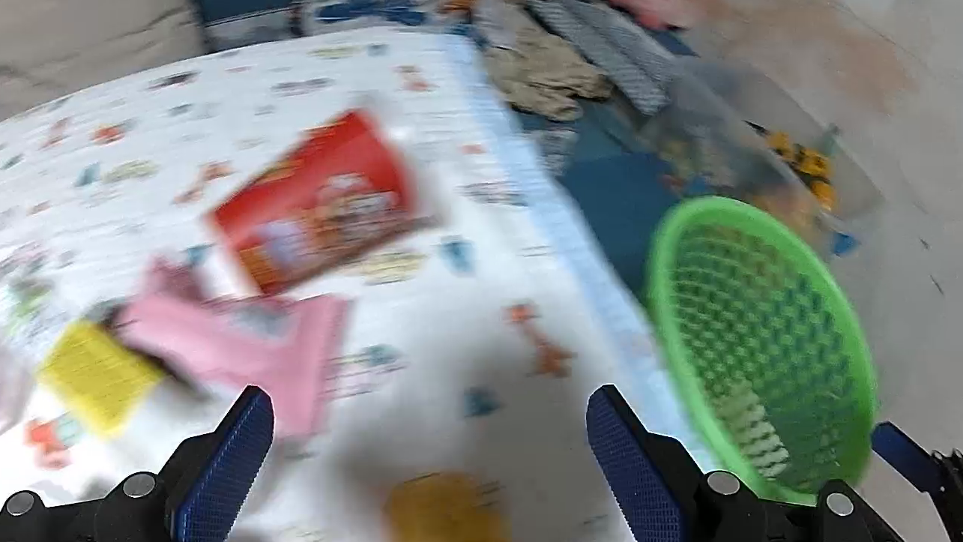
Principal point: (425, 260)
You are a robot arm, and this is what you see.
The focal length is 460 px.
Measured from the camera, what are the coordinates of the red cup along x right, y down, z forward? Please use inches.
(-1.8, -1.5, 9.1)
